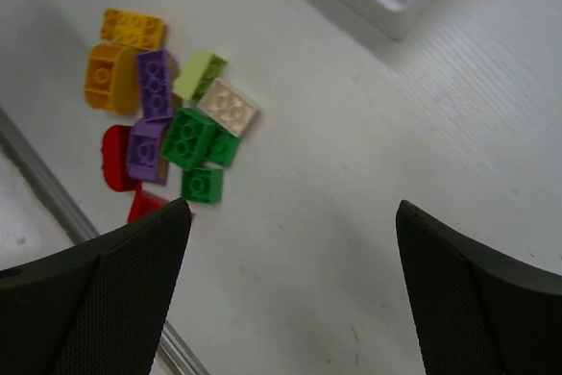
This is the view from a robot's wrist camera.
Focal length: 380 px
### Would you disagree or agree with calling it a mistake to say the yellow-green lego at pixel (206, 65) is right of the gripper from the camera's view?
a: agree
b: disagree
a

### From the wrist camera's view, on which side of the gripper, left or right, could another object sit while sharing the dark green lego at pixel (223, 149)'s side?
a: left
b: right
a

